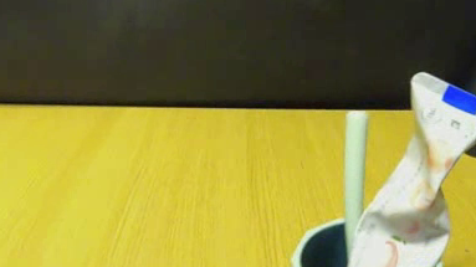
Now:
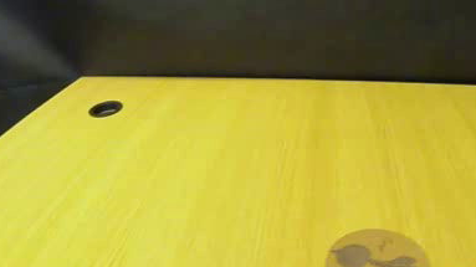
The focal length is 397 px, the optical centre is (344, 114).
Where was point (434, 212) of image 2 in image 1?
out of view
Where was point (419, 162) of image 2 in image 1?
[162, 210]
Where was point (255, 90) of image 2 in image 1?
[42, 118]
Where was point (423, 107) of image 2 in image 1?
[208, 138]
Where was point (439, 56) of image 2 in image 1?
[237, 77]
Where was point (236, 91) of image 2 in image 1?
[24, 120]
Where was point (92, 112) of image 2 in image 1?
out of view
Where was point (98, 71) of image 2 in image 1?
out of view
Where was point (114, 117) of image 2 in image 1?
out of view
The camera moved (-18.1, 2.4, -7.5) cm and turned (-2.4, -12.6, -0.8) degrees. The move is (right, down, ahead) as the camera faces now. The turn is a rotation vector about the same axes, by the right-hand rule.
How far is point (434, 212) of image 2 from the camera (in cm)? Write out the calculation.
Match in image 1: out of view, so can't triangulate
Depth ≈ 36.3 cm
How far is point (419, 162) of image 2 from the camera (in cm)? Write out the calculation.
Match in image 1: (162, 210)
Lens distortion: too large to triangulate
Depth ≈ 44.8 cm
